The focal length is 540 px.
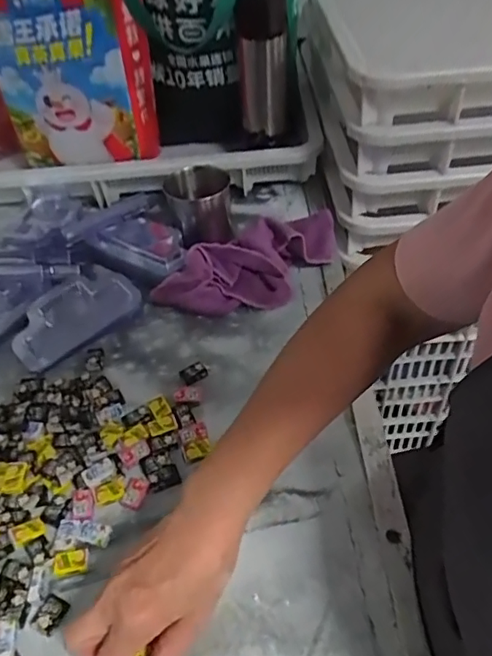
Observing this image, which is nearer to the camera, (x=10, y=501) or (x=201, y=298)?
(x=10, y=501)

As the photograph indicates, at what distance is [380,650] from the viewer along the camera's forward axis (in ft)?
1.228

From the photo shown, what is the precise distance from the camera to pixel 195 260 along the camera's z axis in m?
0.636

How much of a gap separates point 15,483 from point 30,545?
0.055 m

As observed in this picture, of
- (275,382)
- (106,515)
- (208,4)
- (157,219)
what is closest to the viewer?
(275,382)

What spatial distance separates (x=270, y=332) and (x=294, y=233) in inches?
4.81

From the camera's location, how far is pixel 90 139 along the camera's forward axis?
2.477ft

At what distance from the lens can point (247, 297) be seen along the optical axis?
2.011 feet

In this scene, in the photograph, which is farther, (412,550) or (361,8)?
(361,8)

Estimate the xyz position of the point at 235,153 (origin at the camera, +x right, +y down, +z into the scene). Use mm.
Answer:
(-14, -236, 728)

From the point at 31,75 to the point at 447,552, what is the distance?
0.740m

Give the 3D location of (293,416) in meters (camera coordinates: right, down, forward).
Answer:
(0.033, 0.063, 0.376)

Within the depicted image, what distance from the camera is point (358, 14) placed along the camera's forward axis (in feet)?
1.950

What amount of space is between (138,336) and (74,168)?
30.9 centimetres

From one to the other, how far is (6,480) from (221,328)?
0.264 m

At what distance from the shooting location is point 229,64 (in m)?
0.704

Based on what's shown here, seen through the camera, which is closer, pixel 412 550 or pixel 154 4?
pixel 412 550

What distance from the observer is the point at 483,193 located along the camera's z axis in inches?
12.66

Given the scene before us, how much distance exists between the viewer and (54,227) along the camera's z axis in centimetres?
69.7

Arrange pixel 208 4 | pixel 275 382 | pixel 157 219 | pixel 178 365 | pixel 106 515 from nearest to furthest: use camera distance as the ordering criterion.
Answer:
pixel 275 382, pixel 106 515, pixel 178 365, pixel 208 4, pixel 157 219

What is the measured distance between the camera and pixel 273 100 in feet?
2.264

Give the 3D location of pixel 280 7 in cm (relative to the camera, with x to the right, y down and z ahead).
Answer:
(3.9, -36.7, 61.9)

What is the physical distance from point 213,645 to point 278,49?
0.621 meters
